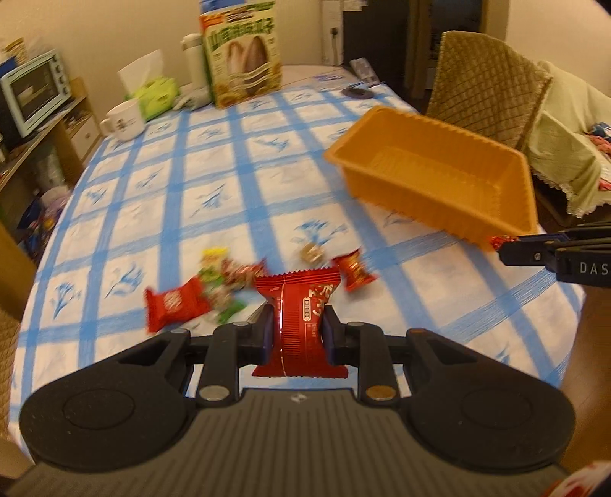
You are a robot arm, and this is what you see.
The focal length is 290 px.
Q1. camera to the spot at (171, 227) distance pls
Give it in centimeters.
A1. 35.8 cm

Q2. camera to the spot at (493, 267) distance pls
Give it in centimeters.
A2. 28.4 cm

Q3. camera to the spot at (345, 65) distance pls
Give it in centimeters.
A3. 97.1 cm

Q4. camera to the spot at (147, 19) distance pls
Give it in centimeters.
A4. 85.5 cm

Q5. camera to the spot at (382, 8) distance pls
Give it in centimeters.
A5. 79.0 cm

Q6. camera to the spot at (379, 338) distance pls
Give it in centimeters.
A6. 8.9 cm

